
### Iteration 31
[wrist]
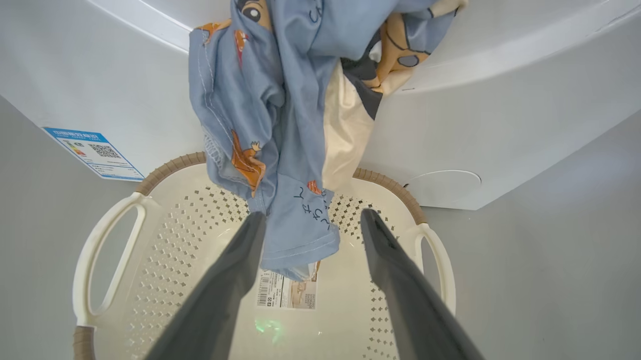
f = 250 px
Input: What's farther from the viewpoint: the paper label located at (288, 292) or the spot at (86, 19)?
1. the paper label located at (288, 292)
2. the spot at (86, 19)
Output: 1. the paper label located at (288, 292)
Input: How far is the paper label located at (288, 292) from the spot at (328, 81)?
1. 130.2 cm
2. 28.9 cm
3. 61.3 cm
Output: 2. 28.9 cm
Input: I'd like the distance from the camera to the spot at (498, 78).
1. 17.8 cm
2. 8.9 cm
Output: 1. 17.8 cm

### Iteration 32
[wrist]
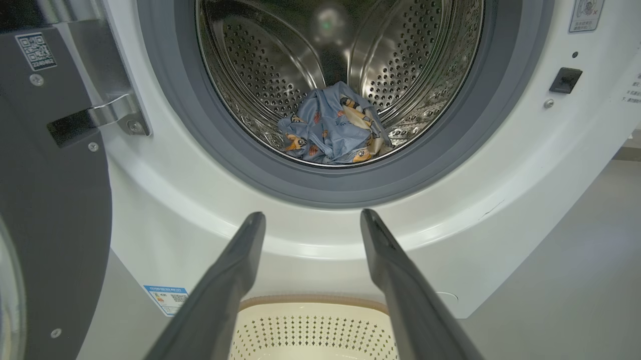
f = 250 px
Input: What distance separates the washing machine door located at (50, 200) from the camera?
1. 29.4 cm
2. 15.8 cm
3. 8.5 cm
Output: 2. 15.8 cm
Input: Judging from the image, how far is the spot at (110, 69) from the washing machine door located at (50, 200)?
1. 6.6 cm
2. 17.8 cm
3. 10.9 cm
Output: 3. 10.9 cm
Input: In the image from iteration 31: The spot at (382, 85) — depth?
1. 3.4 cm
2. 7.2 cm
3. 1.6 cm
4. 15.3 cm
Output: 4. 15.3 cm
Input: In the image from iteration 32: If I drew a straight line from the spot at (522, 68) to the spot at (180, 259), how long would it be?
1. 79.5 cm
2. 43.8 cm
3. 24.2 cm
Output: 2. 43.8 cm
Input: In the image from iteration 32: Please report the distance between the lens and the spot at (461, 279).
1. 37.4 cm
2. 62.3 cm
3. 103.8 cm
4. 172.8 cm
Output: 1. 37.4 cm
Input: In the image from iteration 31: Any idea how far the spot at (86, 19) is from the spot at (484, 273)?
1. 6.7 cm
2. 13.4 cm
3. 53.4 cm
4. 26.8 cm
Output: 3. 53.4 cm
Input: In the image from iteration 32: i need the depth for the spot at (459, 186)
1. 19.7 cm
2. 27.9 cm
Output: 2. 27.9 cm
